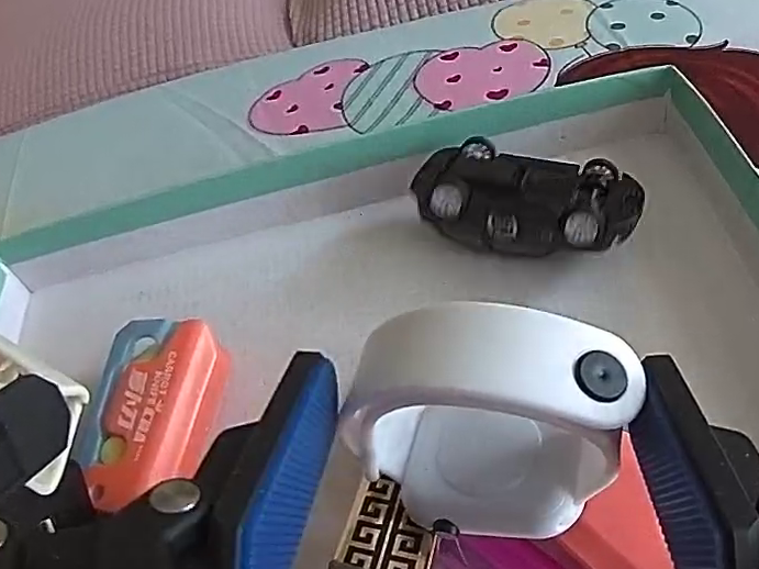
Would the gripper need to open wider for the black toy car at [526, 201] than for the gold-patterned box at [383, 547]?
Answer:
yes
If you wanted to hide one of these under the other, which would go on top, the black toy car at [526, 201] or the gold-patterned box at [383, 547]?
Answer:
the black toy car
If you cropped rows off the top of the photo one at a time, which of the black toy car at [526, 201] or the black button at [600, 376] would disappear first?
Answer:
the black toy car
